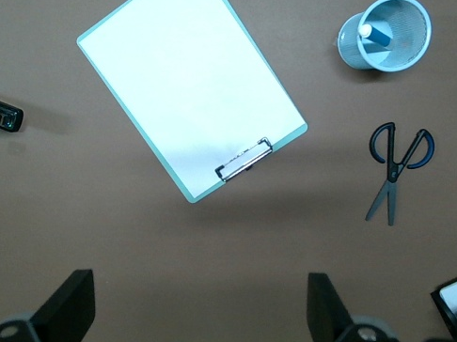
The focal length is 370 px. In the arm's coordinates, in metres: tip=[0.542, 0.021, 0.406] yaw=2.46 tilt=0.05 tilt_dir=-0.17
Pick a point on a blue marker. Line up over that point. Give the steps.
Blue marker: pixel (374, 33)
Going straight down, the gripper lands at: (228, 151)
Error right in the picture: about 0.189 m
Error up in the picture: about 0.162 m
Picture right, in the arm's axes = (cos(yaw), sin(yaw)) = (cos(2.46), sin(2.46)) = (-0.777, 0.630)
Picture up, in the arm's axes = (-sin(yaw), cos(yaw)) = (-0.630, -0.777)
Move = error right * picture right + error up * picture up = 0.189 * (-0.777, 0.630) + 0.162 * (-0.630, -0.777) = (-0.249, -0.007) m
Goal = tip + move = (0.542, 0.021) + (-0.249, -0.007) = (0.293, 0.014) m
Distance to move = sqrt((-0.249)^2 + (-0.007)^2) = 0.249 m
Lined up to begin with (within 0.02 m)? 0.249 >= 0.02, so no
